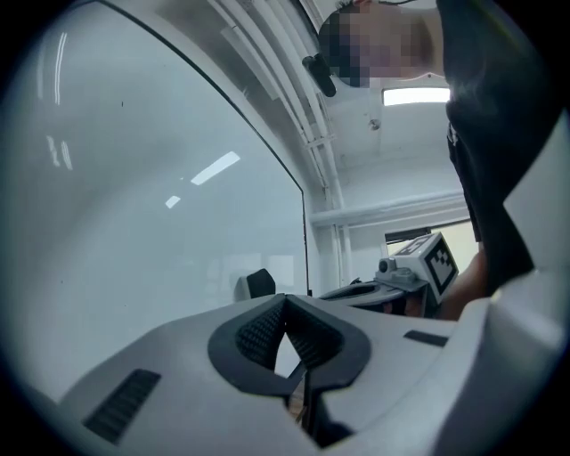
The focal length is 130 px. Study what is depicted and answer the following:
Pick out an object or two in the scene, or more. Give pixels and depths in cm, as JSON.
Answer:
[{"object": "eraser", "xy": [256, 285], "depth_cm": 27.7}]

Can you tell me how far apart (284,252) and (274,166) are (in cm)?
35.4

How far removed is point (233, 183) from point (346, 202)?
229.1 cm

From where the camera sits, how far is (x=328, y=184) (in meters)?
2.353

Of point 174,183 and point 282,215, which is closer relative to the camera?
point 174,183

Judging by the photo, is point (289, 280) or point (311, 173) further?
point (311, 173)

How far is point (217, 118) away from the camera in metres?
0.270

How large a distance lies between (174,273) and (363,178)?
2.818m

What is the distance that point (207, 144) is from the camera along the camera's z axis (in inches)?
9.56

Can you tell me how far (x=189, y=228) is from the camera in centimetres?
19.8

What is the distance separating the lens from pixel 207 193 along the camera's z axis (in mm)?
240

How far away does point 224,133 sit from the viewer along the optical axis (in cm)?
29.1

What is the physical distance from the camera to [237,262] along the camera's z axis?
0.932 ft

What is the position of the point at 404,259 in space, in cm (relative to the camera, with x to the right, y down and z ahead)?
(16.3, 4.3, 14.6)

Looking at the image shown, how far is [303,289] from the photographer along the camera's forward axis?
0.599 metres

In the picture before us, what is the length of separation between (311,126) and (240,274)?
1.778 m

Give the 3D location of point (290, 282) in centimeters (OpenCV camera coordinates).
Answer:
(2.0, 21.1, 49.8)

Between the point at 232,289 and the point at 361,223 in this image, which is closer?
the point at 232,289
